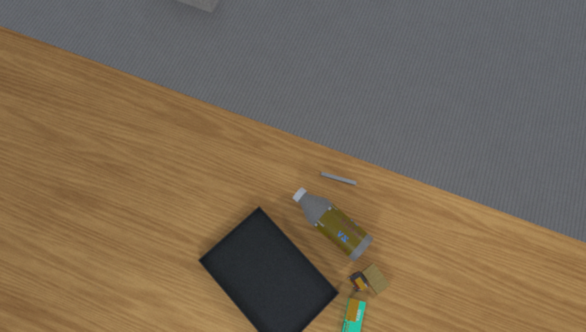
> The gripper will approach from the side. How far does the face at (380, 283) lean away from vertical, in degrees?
90 deg
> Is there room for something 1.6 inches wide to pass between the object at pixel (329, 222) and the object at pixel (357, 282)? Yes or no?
no
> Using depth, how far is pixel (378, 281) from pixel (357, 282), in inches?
2.6 inches
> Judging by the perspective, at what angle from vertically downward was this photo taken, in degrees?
19 deg
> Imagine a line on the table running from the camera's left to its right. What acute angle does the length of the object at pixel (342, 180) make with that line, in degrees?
16 deg
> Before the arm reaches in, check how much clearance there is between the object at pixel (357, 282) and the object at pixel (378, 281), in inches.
0.4 inches
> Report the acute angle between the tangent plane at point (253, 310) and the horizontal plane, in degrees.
0 deg
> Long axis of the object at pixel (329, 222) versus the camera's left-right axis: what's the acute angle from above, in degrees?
41 deg
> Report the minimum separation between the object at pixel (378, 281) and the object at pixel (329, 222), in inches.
1.0 inches
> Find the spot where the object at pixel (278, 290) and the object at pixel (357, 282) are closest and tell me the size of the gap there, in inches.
1.2 inches
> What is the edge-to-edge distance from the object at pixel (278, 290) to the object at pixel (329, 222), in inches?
2.0 inches
